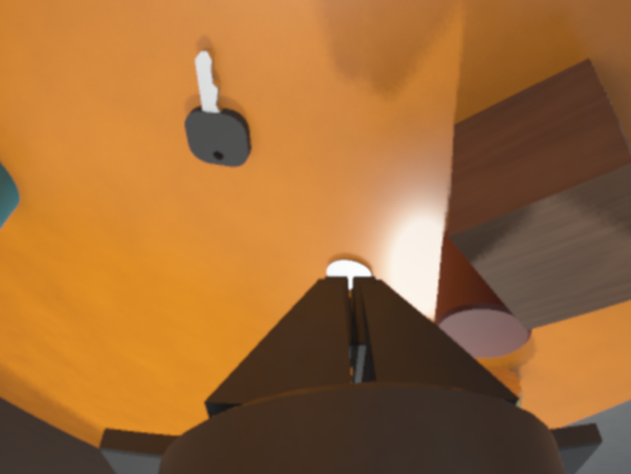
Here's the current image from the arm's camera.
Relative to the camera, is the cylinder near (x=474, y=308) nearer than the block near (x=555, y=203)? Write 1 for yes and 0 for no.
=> 0
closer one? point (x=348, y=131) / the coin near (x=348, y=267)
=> point (x=348, y=131)
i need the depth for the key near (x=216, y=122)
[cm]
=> 14.8
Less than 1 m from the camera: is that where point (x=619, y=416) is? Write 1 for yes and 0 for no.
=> 0
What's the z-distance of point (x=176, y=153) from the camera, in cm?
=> 16.8
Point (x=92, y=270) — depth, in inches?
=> 9.9
